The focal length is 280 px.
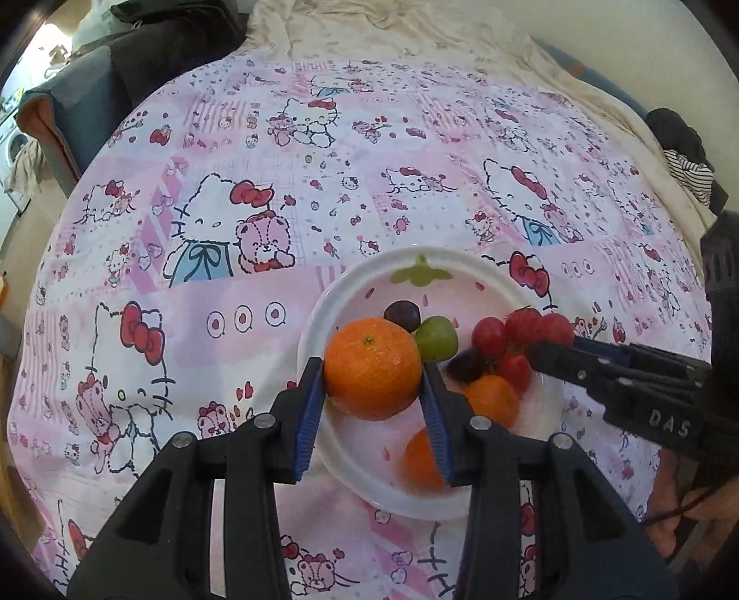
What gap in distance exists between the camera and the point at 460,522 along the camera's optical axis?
5.68 inches

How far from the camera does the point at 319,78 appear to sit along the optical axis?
1.321ft

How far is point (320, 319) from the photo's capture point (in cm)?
18.2

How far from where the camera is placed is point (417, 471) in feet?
0.465

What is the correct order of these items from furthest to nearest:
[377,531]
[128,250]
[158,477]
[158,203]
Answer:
[158,203]
[128,250]
[377,531]
[158,477]

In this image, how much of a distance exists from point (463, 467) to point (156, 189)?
12.10 inches

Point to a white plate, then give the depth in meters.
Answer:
(351, 285), 0.200 meters

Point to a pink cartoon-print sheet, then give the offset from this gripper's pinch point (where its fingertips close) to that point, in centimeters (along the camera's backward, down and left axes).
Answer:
(231, 207), offset (-9.2, -11.3, 12.4)

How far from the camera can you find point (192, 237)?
0.643 ft

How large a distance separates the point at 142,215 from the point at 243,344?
0.516 ft

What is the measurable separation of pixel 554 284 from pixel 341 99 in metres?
0.379

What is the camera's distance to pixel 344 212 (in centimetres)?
24.1

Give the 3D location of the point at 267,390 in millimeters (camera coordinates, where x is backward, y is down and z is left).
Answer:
(-168, 61, 67)

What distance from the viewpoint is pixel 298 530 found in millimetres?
122

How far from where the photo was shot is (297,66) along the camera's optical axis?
462 millimetres

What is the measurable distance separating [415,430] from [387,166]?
0.846 ft

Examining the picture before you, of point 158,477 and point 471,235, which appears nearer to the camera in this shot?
point 158,477

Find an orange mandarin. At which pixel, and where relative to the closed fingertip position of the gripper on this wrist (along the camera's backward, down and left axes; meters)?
[372, 367], offset (0.021, -0.007, -0.001)

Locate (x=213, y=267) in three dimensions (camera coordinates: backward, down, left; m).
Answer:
(-0.185, -0.021, 0.116)

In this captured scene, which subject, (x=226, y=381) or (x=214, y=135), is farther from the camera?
(x=214, y=135)

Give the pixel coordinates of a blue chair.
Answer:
(69, 115)
